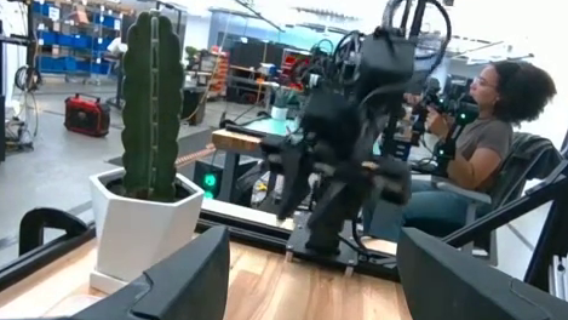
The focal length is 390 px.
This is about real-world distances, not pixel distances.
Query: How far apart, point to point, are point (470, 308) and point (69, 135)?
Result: 493.3 cm
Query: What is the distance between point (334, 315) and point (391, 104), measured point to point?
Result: 30.5 cm
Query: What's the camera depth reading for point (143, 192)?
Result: 50.9 cm
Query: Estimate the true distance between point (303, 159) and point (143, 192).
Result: 21.5 cm
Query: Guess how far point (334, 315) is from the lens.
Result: 54.8 cm
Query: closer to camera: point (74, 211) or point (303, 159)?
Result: point (303, 159)
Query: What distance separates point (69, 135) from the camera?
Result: 436.6 cm
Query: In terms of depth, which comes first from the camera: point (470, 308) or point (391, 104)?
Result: point (470, 308)
